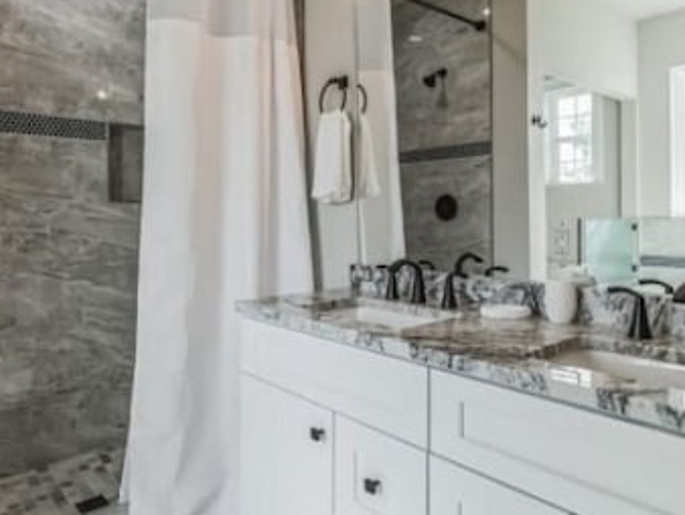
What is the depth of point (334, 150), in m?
2.293
